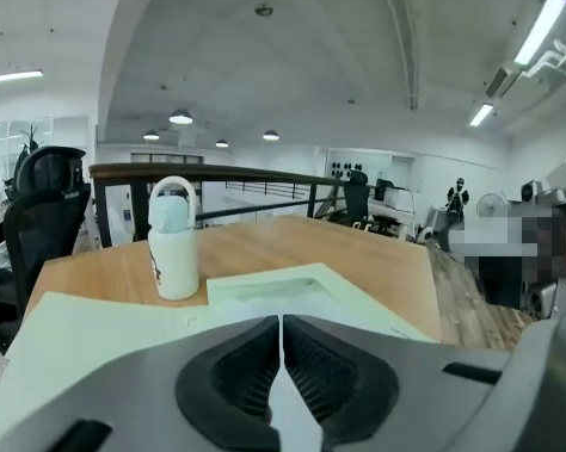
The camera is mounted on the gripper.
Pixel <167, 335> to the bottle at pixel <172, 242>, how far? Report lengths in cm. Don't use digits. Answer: fifteen centimetres
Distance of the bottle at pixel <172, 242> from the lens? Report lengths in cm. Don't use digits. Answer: twenty-seven centimetres
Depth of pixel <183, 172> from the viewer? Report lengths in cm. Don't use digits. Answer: sixty-six centimetres
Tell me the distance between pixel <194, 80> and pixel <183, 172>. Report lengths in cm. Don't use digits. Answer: four hundred twelve centimetres
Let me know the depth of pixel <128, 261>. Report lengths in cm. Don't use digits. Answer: thirty-eight centimetres
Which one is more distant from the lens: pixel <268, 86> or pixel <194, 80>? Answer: pixel <268, 86>
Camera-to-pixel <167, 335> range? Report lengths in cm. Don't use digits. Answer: twenty-one centimetres
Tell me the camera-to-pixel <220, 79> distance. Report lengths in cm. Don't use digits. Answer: three hundred twenty-seven centimetres
